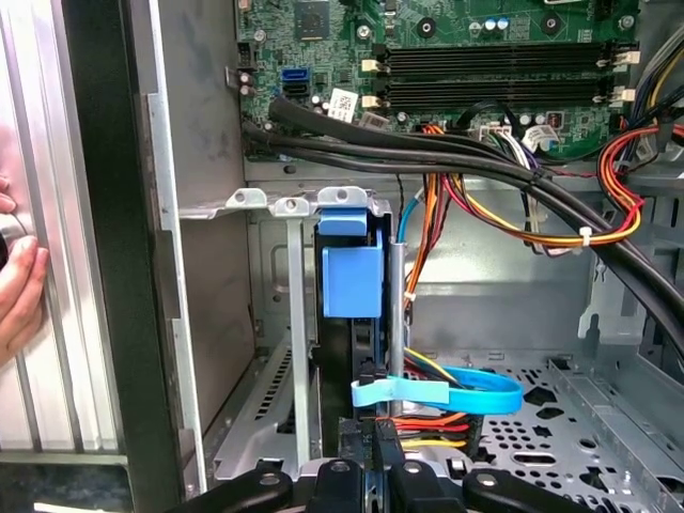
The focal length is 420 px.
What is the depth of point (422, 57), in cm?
25.9
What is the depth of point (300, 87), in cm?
26.8
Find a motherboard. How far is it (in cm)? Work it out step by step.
Pixel: (392, 64)
Edge pixels: (239, 78), (627, 78)
Size in pixels = 627 - 239 = 388 px
Physical size: about 23.4 cm
Distance from the camera = focal length * physical size / size in pixels = 420 * 23.4 / 388 = 25.3 cm
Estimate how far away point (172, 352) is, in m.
0.153
